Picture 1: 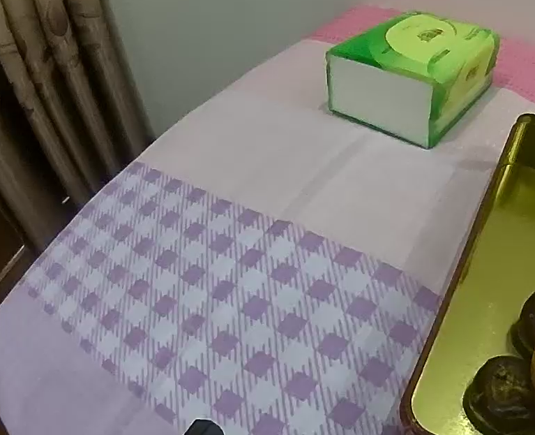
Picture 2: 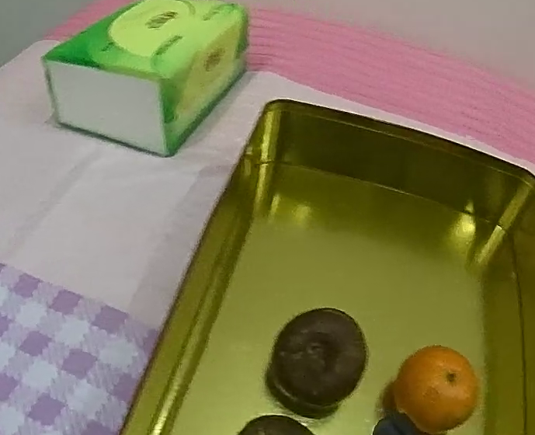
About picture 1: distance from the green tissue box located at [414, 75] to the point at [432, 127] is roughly 43 millimetres
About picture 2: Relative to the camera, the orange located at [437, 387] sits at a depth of 178 millimetres.
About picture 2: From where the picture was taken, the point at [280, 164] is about 299 millimetres away.
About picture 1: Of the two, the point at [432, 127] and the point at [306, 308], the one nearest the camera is the point at [306, 308].
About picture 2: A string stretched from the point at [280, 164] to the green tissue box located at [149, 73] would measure 97 millimetres.
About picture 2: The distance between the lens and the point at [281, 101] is 271 millimetres.
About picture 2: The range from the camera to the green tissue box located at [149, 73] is 265 millimetres.
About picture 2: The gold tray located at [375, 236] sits 269 millimetres from the camera.
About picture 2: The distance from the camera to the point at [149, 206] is 267 millimetres.
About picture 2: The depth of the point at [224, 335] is 214 millimetres.
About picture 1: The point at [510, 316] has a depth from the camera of 199 millimetres.
